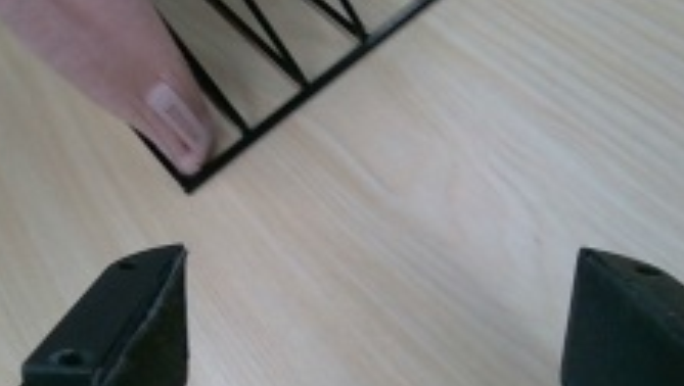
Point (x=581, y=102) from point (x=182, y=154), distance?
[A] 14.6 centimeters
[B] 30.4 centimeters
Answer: A
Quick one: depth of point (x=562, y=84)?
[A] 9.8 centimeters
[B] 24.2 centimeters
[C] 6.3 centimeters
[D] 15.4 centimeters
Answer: B
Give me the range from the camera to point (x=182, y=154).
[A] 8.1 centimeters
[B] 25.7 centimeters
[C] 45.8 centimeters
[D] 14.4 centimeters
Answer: B
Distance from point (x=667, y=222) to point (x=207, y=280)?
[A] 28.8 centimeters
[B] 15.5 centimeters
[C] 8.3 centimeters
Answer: B
